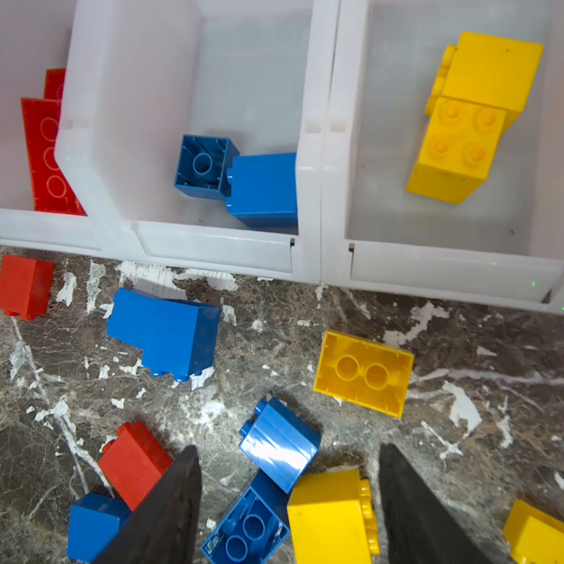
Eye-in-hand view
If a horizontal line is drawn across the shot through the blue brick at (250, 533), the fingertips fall above it.
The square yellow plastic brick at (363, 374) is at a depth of 7 inches.
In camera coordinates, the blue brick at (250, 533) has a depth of 7 inches.
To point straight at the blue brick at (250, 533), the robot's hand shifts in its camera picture down.
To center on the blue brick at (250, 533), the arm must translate left.
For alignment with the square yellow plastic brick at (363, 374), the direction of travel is right.
